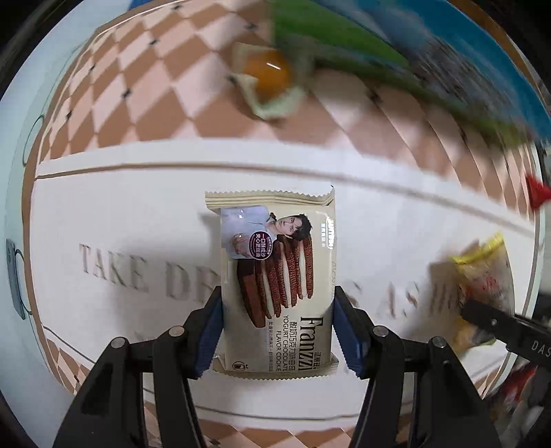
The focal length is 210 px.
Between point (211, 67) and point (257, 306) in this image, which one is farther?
point (211, 67)

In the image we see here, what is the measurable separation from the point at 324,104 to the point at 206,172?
0.097m

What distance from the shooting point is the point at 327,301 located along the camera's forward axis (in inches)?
3.83

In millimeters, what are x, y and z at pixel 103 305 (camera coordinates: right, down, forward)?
(-156, 65, 134)

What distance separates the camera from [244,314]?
0.309ft

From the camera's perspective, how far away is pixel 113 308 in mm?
134

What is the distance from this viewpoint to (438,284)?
0.441ft

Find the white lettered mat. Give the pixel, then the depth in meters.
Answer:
(103, 214), 0.131 meters

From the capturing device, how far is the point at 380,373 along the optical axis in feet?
0.164

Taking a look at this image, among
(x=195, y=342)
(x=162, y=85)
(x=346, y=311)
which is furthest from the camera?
(x=162, y=85)

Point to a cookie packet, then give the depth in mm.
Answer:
(276, 279), 96 mm

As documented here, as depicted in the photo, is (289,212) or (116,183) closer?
(289,212)

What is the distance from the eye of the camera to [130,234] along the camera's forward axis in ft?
0.434

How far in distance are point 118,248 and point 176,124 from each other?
10.6cm

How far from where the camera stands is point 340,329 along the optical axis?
8.8cm

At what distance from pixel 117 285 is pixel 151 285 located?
0.038 metres

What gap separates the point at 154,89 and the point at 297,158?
0.464 feet

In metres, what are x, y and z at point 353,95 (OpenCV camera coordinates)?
(0.060, -0.107, 0.130)

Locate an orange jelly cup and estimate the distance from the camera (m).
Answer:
(267, 72), 0.110 m

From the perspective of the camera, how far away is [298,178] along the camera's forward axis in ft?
0.433
